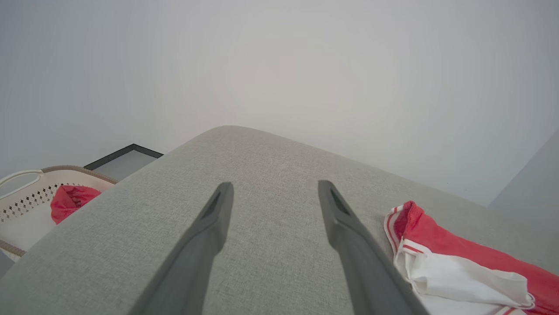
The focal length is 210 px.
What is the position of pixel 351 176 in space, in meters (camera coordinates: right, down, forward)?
(0.141, 0.051, 0.413)

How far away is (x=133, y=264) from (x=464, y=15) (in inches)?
31.32

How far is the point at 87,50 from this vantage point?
709 mm

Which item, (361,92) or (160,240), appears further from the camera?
(361,92)

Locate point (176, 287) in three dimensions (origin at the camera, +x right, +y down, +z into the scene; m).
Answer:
(-0.028, 0.039, 0.058)

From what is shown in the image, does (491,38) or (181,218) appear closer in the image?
(181,218)

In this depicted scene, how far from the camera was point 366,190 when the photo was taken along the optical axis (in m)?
0.379

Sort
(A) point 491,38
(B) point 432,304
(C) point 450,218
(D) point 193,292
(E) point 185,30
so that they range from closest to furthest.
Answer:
1. (D) point 193,292
2. (B) point 432,304
3. (C) point 450,218
4. (A) point 491,38
5. (E) point 185,30

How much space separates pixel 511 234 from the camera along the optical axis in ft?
1.153

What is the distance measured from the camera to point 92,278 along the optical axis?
0.192 meters

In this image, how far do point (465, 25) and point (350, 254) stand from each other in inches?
27.79

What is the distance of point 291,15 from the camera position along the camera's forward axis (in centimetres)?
60.1

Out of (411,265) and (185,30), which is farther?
(185,30)

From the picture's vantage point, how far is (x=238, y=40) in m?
0.668

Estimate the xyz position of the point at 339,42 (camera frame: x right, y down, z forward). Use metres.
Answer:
(0.171, -0.300, 0.597)

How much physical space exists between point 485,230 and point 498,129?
0.408m

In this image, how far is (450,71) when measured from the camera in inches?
21.86

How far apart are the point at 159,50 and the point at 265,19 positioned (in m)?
0.409

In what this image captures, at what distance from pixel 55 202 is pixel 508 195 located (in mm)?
1274

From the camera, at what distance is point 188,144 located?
430 millimetres

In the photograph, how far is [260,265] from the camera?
0.227 meters

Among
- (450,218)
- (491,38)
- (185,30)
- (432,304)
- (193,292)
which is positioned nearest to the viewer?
(193,292)

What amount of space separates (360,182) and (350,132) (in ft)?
1.082
